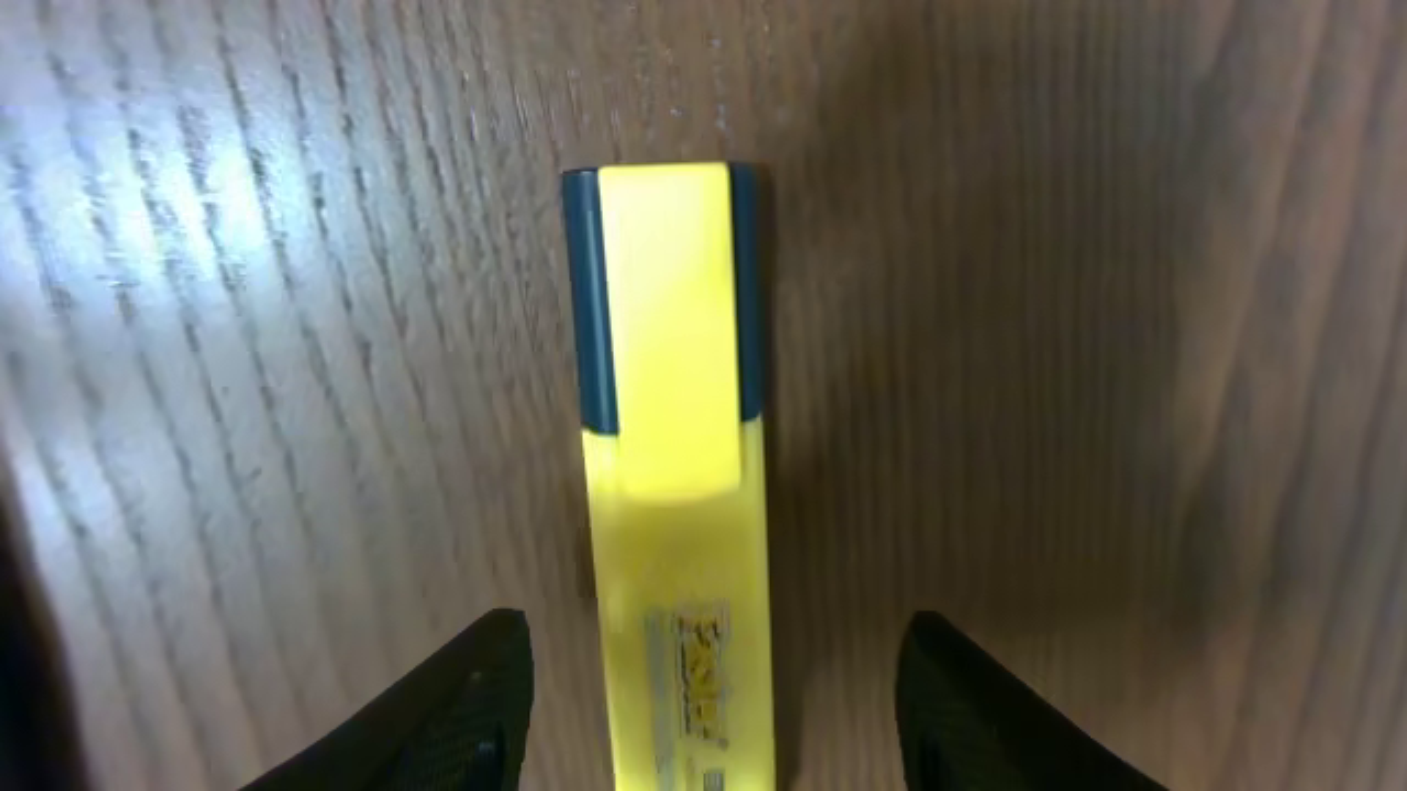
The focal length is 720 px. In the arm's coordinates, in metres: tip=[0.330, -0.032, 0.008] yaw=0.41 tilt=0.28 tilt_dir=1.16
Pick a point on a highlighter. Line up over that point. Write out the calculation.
Highlighter: pixel (671, 418)
Spot straight below the gripper: (694, 628)
Error right in the picture ~ -0.004 m
Error up in the picture ~ 0.031 m
Picture right, in the arm's axes = (cos(yaw), sin(yaw)) = (cos(0.41), sin(0.41)) = (0.917, 0.399)
Picture up, in the arm's axes = (-sin(yaw), cos(yaw)) = (-0.399, 0.917)
Move = error right * picture right + error up * picture up = -0.004 * (0.917, 0.399) + 0.031 * (-0.399, 0.917) = (-0.016, 0.027) m
New position = tip + move = (0.330, -0.032) + (-0.016, 0.027) = (0.314, -0.005) m
Length of the move = sqrt((-0.016)**2 + 0.027**2) = 0.031 m
Already lined up (within 0.02 m)? 0.031 >= 0.02, so no
